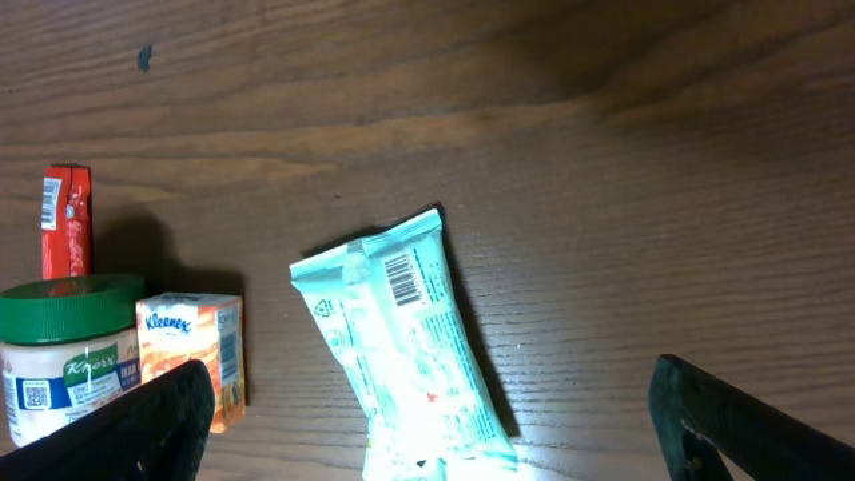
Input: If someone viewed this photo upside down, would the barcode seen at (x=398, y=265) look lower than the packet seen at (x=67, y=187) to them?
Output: no
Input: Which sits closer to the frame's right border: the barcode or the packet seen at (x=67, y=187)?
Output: the barcode
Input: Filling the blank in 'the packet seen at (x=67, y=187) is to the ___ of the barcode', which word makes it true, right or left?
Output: left
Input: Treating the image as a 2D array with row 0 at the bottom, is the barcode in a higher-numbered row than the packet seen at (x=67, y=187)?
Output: no
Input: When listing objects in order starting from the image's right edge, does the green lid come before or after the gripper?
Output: after
